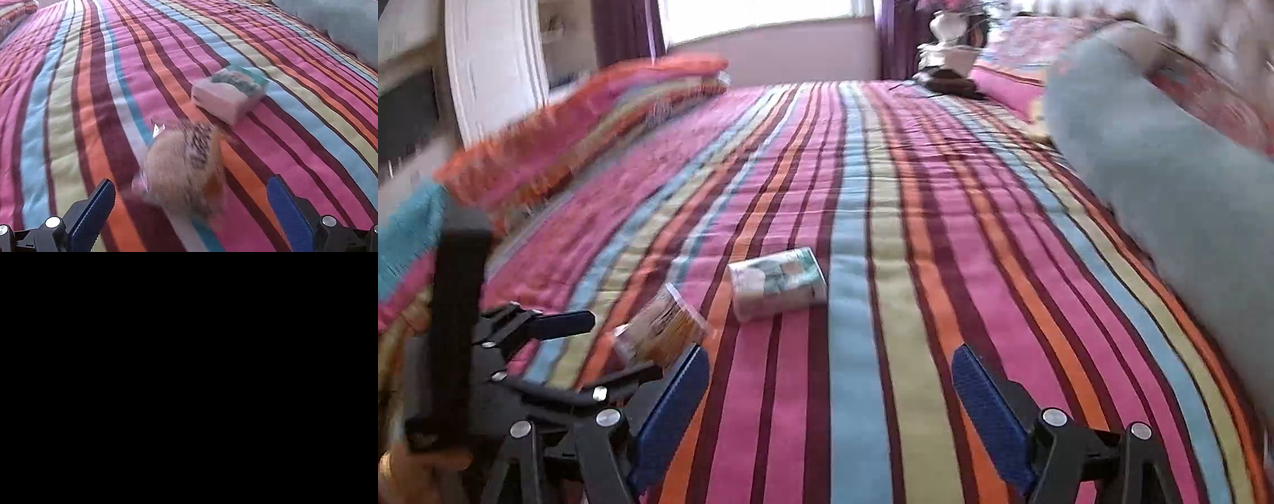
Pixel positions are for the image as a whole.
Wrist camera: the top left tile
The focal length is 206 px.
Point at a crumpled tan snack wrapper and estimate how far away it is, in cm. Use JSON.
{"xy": [184, 169], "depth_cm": 13.2}
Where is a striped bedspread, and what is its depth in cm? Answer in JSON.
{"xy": [57, 96], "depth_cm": 21.4}
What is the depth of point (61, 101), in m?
0.21
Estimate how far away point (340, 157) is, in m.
0.16
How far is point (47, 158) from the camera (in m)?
0.16
